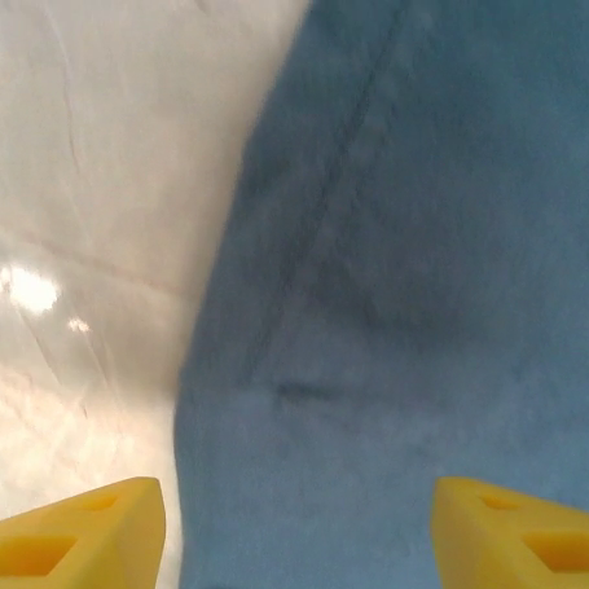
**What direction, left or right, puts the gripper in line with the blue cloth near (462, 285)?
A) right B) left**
A

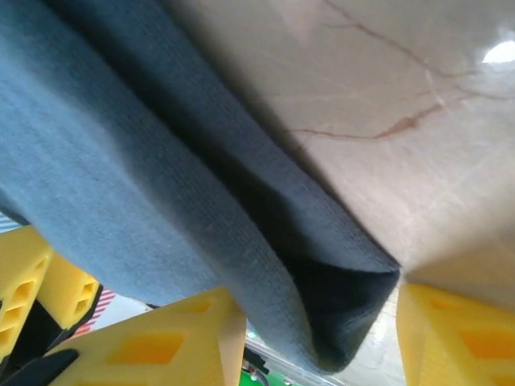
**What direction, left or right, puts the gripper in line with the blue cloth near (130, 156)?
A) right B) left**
B

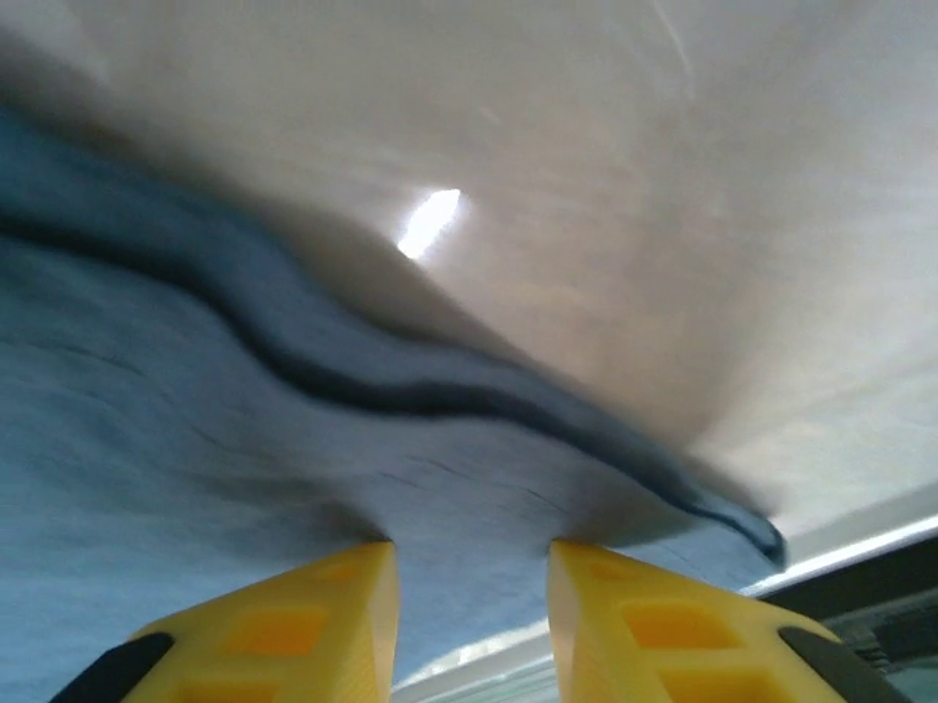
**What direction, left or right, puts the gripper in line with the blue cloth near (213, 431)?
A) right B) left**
B

